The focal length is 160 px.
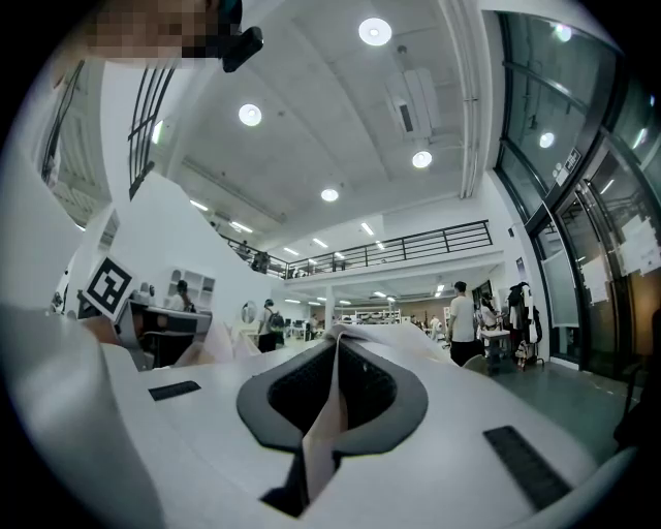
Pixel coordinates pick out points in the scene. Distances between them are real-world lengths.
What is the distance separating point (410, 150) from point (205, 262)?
554.9cm

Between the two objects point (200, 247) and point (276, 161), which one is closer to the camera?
point (200, 247)

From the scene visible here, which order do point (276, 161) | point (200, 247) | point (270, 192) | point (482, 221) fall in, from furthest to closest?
point (270, 192) → point (276, 161) → point (482, 221) → point (200, 247)

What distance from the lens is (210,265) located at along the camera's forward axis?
2.54 metres

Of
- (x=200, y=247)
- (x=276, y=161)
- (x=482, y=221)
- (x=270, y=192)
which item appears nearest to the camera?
(x=200, y=247)

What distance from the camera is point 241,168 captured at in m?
3.90

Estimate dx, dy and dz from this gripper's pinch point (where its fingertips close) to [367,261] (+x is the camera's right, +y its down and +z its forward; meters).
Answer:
(0.759, -0.159, 4.404)

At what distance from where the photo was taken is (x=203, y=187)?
4097 mm

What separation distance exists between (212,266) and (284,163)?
345.9cm

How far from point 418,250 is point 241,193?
6.20 metres

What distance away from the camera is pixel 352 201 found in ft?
16.57

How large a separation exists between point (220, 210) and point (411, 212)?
23.436ft

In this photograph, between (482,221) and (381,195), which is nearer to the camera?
(482,221)

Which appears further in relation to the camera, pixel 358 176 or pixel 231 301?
pixel 358 176

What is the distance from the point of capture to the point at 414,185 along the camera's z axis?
4104mm

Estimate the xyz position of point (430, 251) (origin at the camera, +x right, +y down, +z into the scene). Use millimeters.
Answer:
(2326, -368, 3760)

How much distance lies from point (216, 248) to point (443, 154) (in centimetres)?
585.4

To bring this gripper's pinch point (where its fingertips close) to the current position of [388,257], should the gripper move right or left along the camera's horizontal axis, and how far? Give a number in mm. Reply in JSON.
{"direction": "right", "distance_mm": 1343}

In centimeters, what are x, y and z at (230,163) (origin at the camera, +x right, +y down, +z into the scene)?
(-340.5, -313.4, 367.5)

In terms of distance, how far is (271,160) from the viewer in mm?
3827

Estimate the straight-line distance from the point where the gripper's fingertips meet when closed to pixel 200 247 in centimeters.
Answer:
354.4

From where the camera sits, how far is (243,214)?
18.359 feet

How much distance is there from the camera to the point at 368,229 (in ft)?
20.46

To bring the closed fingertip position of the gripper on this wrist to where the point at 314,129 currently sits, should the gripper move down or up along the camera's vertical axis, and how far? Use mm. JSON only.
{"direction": "up", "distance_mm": 3486}

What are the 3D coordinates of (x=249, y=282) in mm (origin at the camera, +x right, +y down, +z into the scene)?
(-2297, 426, 3529)

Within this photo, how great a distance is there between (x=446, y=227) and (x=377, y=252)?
6.631 ft

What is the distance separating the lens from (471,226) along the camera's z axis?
10.687 feet
